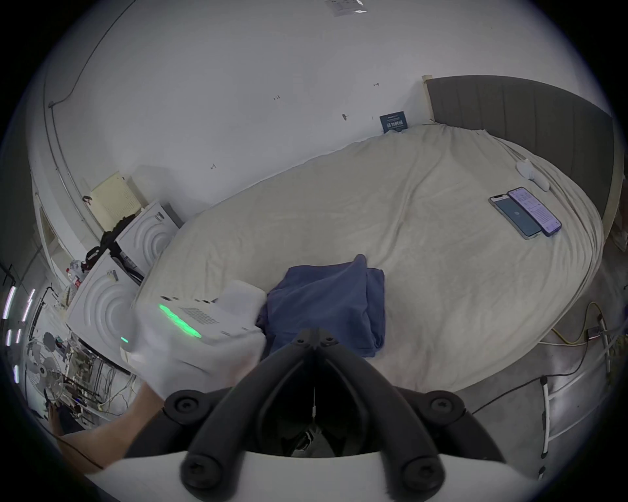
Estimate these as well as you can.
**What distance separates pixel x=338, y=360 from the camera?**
Depth: 73 millimetres.

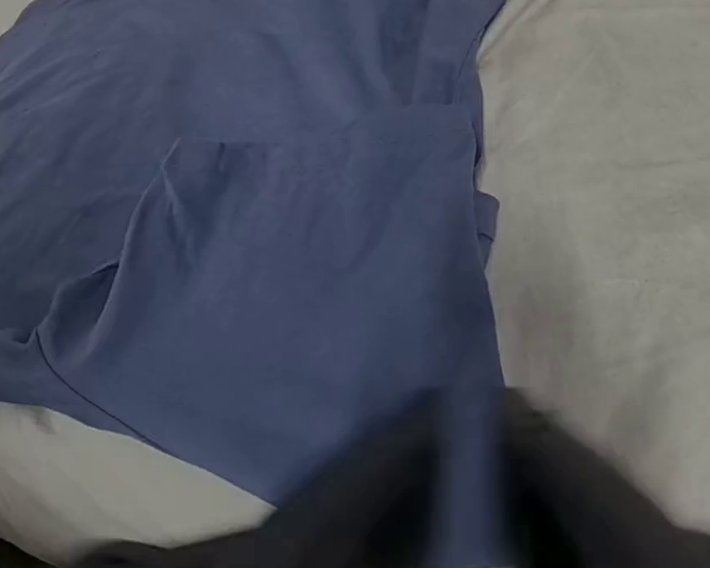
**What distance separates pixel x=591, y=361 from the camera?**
Depth: 164 millimetres.

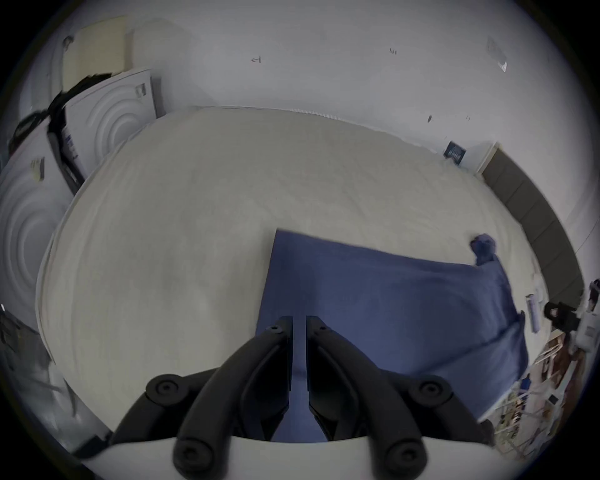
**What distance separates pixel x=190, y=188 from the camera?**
Depth: 283 millimetres.

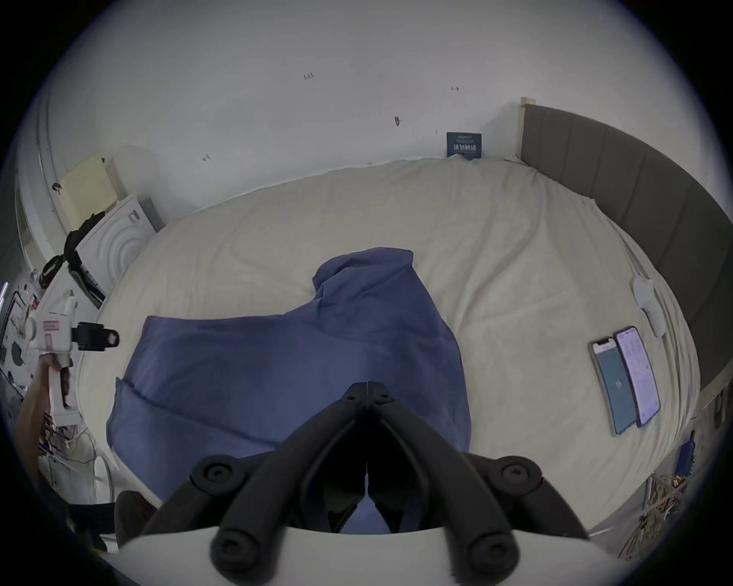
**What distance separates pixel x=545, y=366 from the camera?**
Depth: 198 millimetres.

